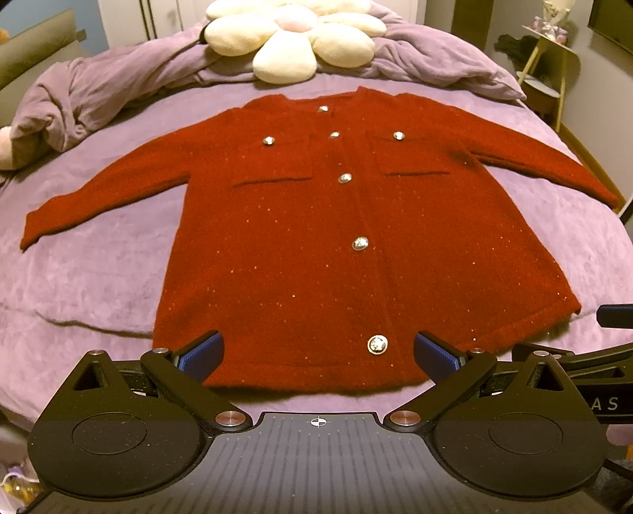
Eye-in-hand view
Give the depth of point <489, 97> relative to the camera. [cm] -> 59.4
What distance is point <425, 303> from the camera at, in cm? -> 27.5
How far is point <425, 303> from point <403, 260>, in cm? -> 5.2
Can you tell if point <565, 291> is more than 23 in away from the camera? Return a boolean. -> False
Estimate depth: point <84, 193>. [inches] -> 16.4
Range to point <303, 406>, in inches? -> 9.5
